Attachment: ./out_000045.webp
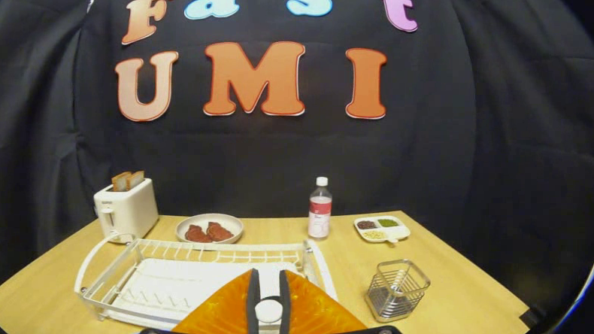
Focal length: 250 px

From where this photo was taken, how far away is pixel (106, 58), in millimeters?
704

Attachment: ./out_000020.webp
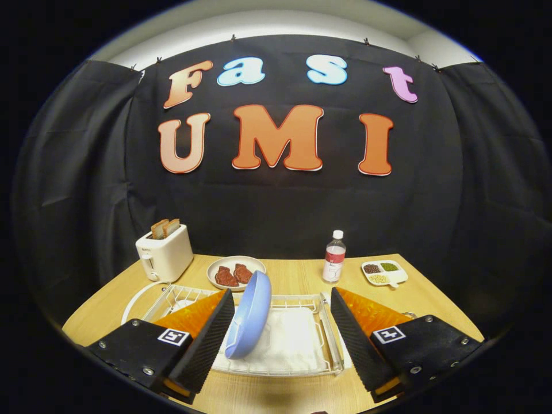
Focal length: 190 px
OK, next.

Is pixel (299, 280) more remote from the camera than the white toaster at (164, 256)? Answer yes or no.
Yes

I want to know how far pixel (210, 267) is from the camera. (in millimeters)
583

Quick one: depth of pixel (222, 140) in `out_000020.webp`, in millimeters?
707

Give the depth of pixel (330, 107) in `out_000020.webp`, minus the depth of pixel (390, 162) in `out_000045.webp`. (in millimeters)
-261

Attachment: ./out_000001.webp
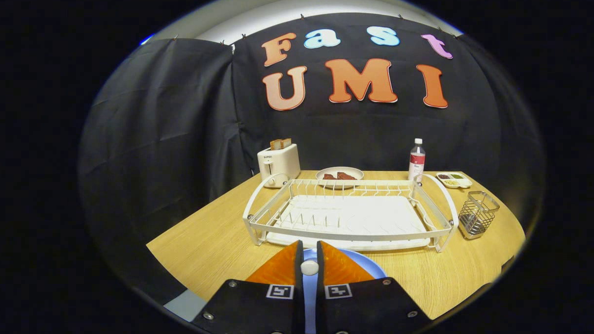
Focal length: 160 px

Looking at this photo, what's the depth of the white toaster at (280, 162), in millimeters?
586

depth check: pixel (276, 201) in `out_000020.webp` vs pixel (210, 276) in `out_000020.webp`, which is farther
pixel (276, 201) in `out_000020.webp`

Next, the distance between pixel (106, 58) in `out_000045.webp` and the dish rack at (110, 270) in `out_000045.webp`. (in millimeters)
970

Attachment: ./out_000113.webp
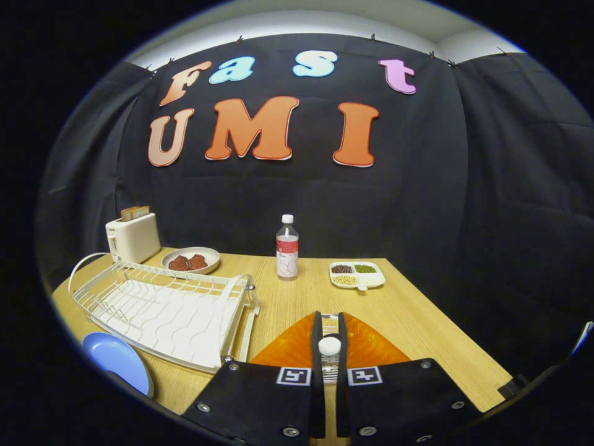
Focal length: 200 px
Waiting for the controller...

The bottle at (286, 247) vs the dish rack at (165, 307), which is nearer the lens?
dish rack

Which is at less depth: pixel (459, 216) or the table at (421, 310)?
table at (421, 310)

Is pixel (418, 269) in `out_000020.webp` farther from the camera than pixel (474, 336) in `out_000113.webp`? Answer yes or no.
Yes

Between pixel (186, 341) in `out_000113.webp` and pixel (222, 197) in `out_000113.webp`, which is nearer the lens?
pixel (186, 341) in `out_000113.webp`

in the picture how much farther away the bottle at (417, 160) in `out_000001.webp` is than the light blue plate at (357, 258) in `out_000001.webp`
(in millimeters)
254

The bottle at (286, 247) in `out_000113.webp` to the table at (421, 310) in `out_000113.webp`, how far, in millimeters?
363

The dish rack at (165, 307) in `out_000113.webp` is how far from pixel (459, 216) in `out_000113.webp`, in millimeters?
1029

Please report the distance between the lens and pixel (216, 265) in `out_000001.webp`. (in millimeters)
238

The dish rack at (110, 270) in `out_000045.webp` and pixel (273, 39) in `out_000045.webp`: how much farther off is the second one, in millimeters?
460

